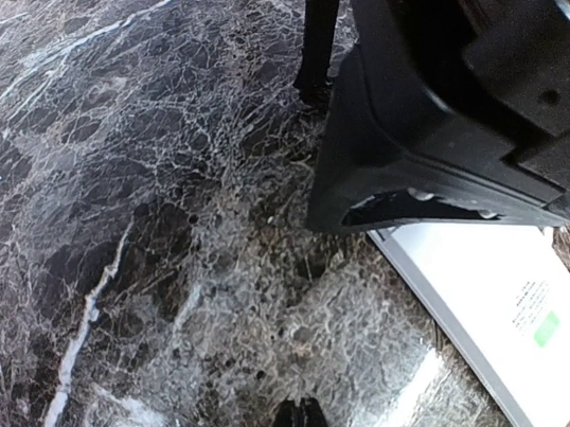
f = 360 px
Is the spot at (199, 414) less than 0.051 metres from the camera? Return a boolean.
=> False
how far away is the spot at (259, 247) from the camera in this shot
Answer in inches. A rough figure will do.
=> 5 inches.
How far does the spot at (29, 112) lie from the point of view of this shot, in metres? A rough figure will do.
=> 0.14 metres.
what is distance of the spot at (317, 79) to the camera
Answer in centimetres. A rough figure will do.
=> 14 centimetres.
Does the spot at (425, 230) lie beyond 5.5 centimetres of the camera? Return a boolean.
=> True
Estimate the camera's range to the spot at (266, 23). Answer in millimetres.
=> 171 millimetres.
